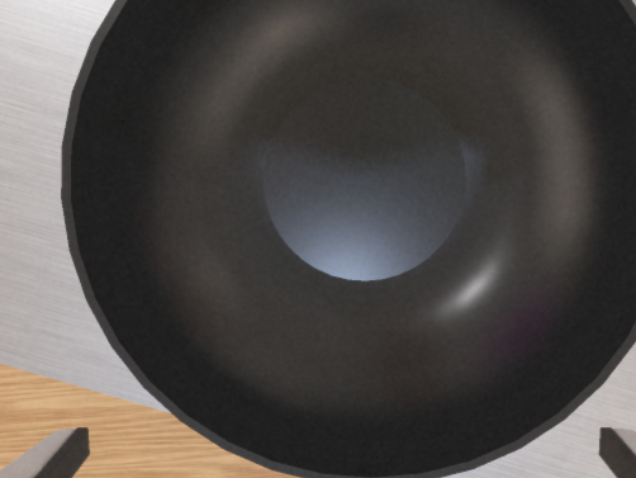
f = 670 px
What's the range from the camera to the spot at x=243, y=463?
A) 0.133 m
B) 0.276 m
B
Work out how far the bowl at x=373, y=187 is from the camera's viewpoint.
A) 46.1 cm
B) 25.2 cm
B
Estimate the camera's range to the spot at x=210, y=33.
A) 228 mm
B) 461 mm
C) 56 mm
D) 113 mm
A
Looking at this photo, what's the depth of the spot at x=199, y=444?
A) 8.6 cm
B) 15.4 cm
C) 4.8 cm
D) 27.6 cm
D
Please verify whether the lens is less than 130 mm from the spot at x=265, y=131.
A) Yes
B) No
B
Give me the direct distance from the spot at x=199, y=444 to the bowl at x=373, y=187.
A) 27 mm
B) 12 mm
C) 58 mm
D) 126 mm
D
